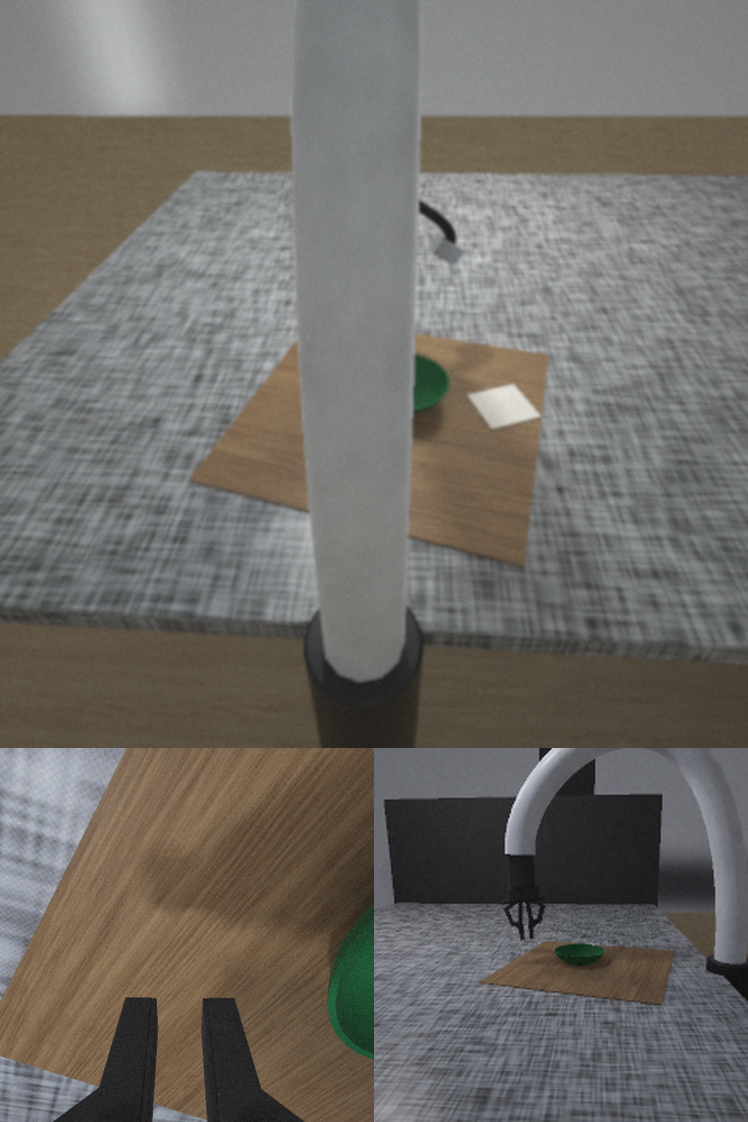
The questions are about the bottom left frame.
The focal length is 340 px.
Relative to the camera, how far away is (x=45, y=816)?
0.379ft

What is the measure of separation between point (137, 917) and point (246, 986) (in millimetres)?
63

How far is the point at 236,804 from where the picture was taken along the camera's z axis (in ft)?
0.380

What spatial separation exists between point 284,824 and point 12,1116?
0.797ft

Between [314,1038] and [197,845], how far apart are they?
129 millimetres

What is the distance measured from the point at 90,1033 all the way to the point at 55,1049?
2.4 centimetres

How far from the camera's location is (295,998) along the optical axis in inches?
6.75

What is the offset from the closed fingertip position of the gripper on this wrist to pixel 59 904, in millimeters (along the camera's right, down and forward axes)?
(-48, -33, 43)

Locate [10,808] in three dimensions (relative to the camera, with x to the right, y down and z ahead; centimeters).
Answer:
(-6.1, -4.3, 11.3)

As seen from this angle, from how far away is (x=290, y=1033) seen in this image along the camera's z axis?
187 mm

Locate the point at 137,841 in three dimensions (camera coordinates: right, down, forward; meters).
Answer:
(-0.018, -0.033, 0.120)

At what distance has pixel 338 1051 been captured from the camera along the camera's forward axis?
19.8 centimetres

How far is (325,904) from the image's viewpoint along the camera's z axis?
0.141 meters

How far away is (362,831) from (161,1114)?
20.9cm

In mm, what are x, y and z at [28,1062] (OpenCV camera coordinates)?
(-89, 72, 187)

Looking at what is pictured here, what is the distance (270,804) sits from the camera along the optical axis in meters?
0.117

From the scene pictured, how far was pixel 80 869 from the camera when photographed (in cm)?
12.4

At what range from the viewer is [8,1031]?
17.1 cm

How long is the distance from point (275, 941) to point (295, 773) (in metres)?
0.067
